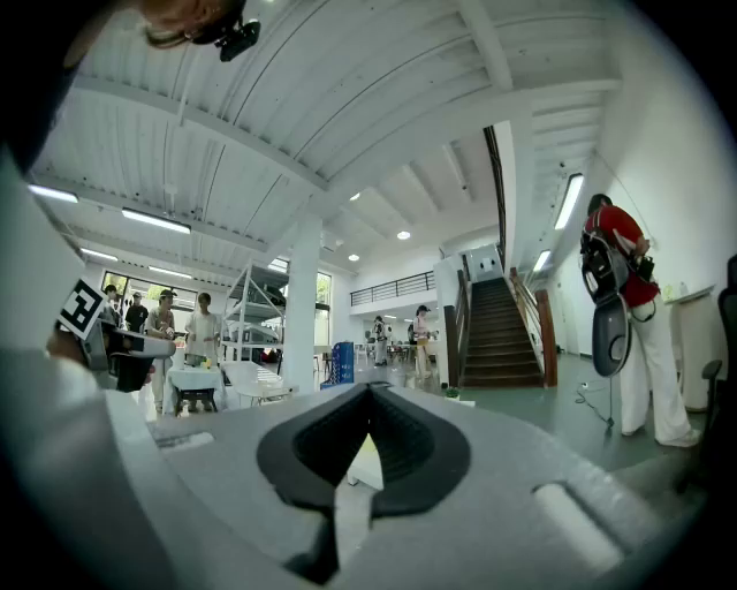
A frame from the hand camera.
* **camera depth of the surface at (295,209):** 2.28 metres
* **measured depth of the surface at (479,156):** 4.22 metres
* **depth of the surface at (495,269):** 6.77 metres
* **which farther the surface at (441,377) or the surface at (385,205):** The surface at (385,205)
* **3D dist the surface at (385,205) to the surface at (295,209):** 5.30 metres
